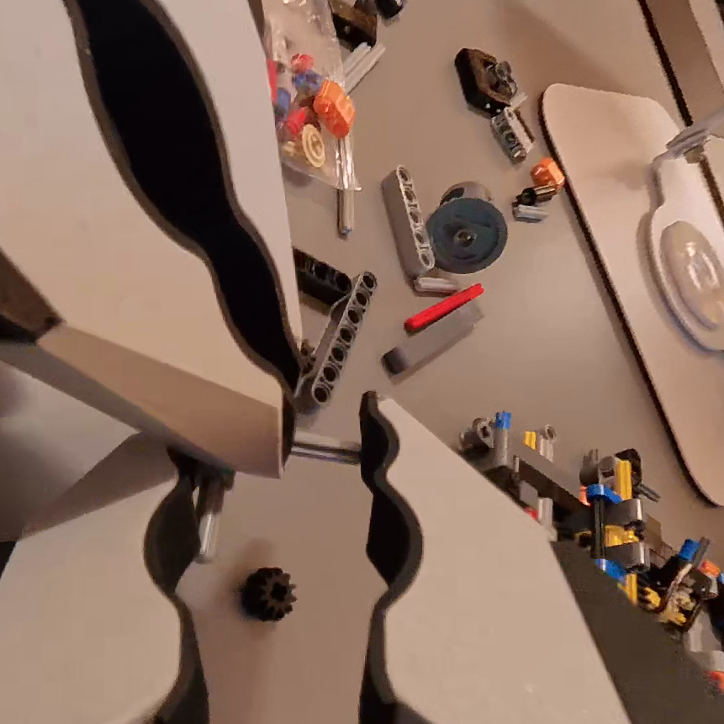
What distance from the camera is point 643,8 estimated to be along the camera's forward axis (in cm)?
54.1

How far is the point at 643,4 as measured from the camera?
0.54m

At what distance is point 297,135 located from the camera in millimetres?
225

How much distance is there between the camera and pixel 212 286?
9.3 centimetres

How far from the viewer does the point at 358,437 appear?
0.670 feet

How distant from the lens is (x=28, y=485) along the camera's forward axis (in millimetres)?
135
